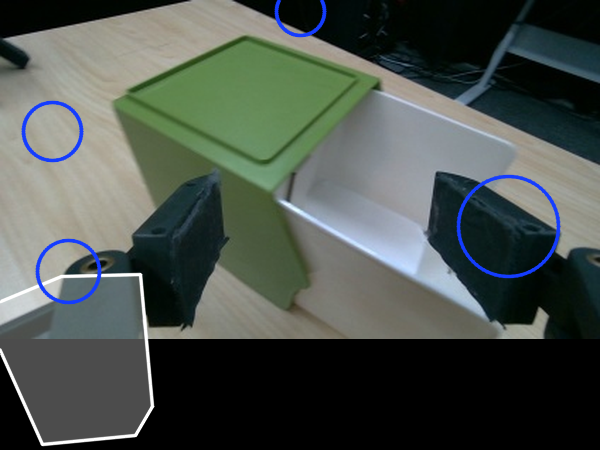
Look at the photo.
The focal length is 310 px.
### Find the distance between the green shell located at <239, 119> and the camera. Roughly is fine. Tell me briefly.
18 centimetres or so.

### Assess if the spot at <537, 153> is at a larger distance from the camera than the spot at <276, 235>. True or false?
True.

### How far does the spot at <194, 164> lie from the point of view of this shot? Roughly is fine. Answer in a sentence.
That's 17 centimetres.

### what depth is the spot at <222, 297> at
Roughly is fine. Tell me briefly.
23 centimetres.

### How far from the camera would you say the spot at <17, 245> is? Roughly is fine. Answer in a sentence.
It's about 25 centimetres away.

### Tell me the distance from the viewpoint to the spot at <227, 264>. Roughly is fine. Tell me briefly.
24 centimetres or so.

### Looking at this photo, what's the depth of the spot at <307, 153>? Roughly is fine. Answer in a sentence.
I'd estimate 16 centimetres.

